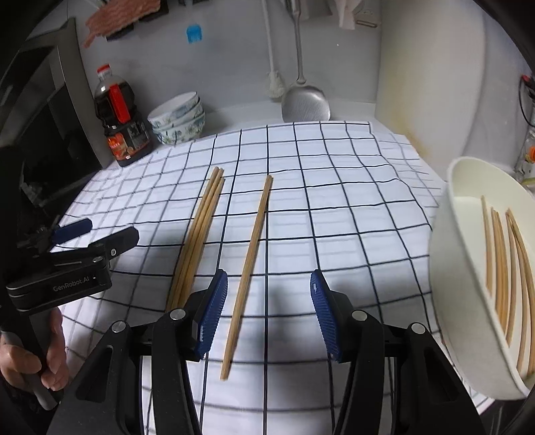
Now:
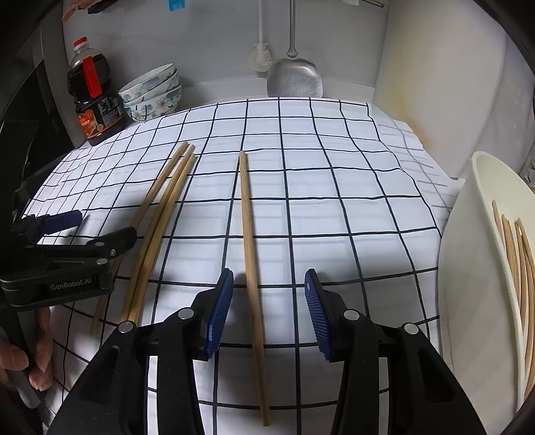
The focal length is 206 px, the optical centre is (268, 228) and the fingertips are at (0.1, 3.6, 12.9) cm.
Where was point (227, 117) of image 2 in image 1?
[251, 142]
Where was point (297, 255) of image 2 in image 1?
[318, 250]
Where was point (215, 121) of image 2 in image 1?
[241, 146]
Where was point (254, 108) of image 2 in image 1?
[273, 133]
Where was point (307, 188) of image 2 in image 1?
[323, 200]
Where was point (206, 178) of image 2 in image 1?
[243, 196]
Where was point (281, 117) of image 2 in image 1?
[297, 141]
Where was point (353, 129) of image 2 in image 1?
[358, 147]
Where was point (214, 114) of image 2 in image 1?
[240, 140]
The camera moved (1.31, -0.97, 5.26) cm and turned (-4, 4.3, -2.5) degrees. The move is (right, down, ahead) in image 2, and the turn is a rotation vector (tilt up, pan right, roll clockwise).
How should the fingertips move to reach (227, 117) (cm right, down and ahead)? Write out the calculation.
Same point in image 1: (251, 142)
Lens distortion: too large to triangulate
Depth ≈ 26.1 cm
Right of the camera ≈ -6.0 cm
Down from the camera ≈ -16.0 cm
Offset = (right, down, depth) − fingertips = (-6.0, -16.0, 26.1) − (0.1, 3.6, 12.9) = (-6.1, -19.6, 13.2) cm
Is that point where the fingertips would close? no
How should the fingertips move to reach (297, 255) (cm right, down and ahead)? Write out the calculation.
Same point in image 1: (318, 250)
Lens distortion: small
With the camera's turn undone = (318, 250) rotated by (4, -4.3, 2.5) degrees = (301, 237)
Disparity in y = 237 − 255 = -18 px
Pixels from centre = 237 − 228 = 9 px
Depth = (focal length × move down − pixels from centre × move ahead) ÷ disparity = (206 × (-0.97) − 9 × 5.26) ÷ (-18) = (-199.82 − 47.34) ÷ (-18) = -247.16 ÷ (-18) = 13.7 cm
Right of the camera = (x − centre x) × depth ÷ focal length = (297 − 268) × 13.7 ÷ 206 = 1.9 cm
Down from the camera = (y − centre y) × depth ÷ focal length = (255 − 228) × 13.7 ÷ 206 = 1.8 cm
Offset = (right, down, depth) − fingertips = (1.9, 1.8, 13.7) − (0.1, 3.6, 12.9) = (1.8, -1.8, 0.8) cm
Is that point where the fingertips would close? maybe
